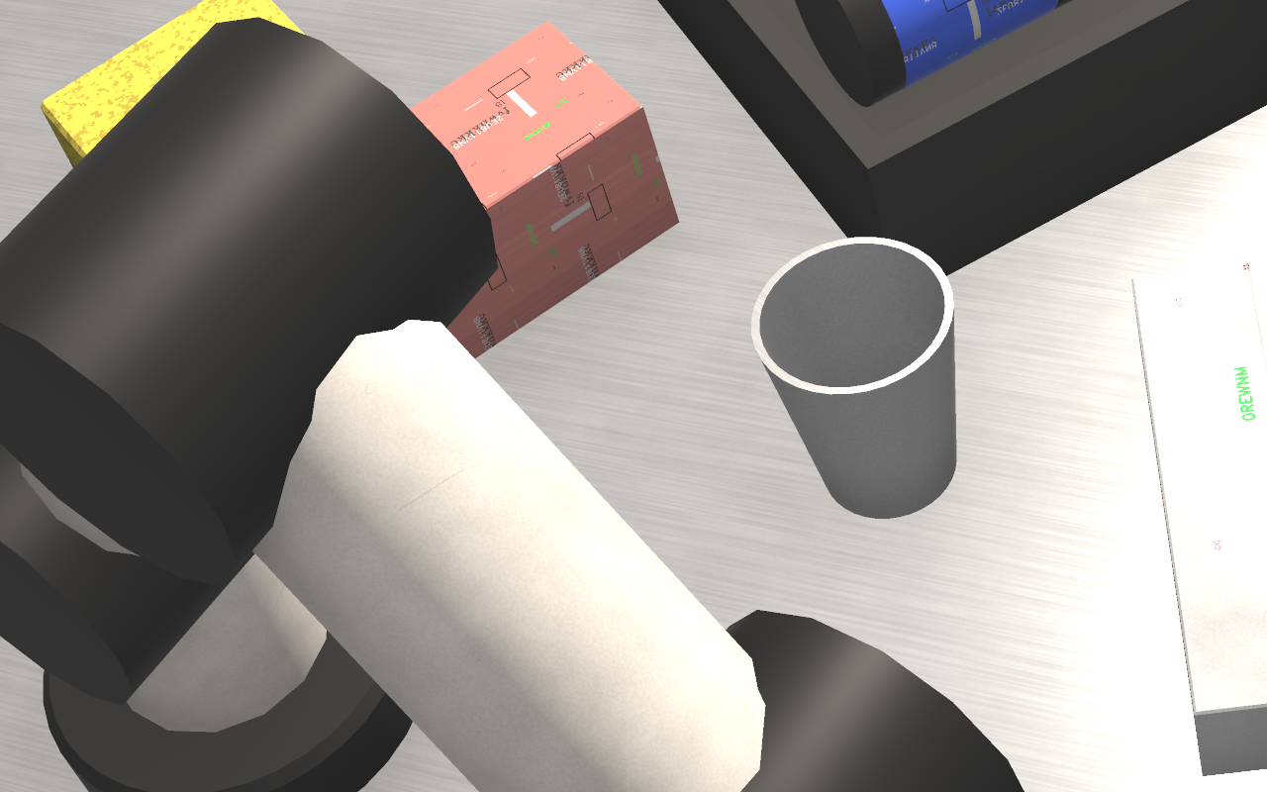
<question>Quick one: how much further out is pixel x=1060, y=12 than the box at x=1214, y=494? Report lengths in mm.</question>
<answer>210</answer>
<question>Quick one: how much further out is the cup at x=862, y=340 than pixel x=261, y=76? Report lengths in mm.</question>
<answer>280</answer>
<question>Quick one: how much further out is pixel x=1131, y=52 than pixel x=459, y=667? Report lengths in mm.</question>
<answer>309</answer>
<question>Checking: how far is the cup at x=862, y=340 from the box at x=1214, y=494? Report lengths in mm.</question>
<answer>145</answer>
